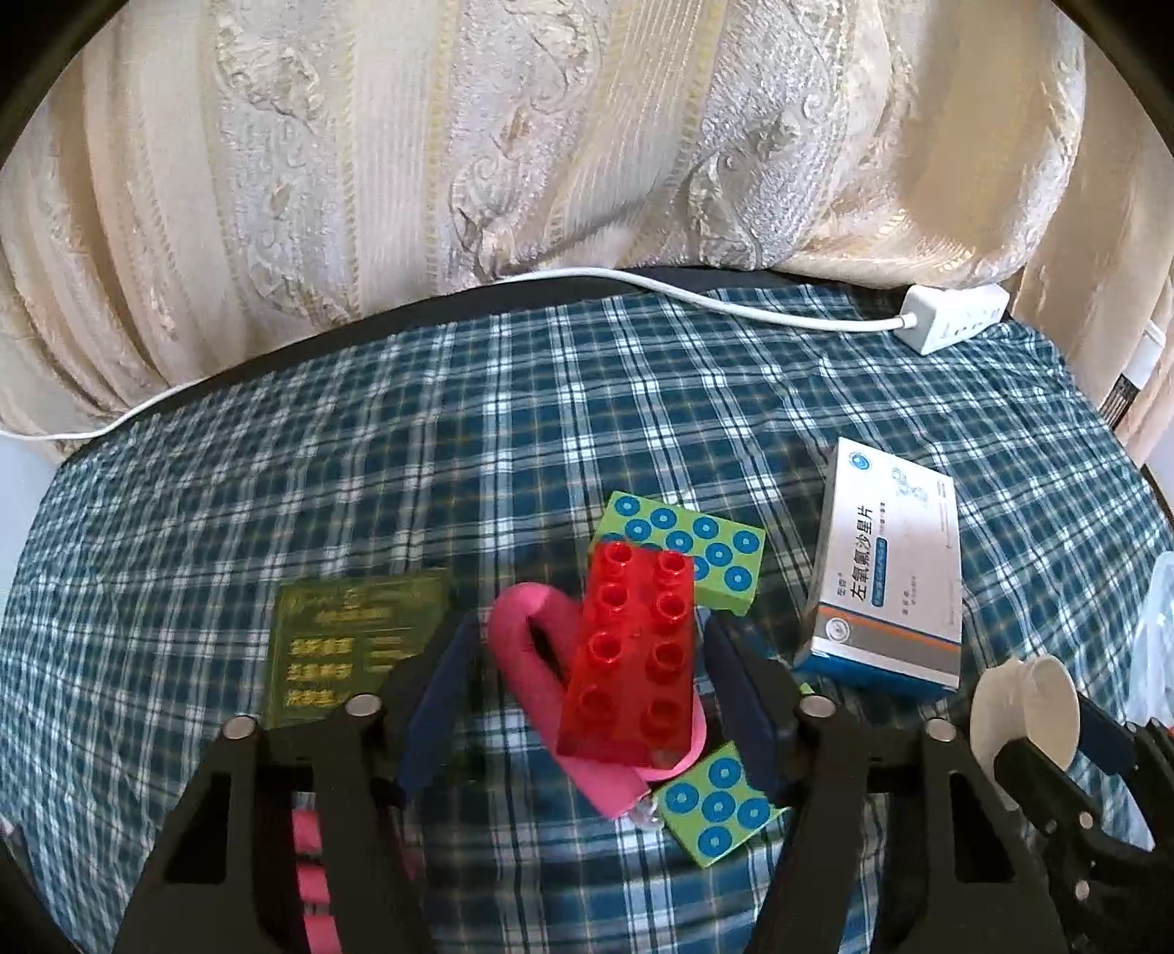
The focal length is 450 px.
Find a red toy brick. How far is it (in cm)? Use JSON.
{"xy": [629, 693], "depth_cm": 10.0}
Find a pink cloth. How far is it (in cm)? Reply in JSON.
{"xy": [613, 789], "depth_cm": 10.2}
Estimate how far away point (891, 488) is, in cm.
15.6
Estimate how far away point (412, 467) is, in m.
0.204
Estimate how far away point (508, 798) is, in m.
0.116
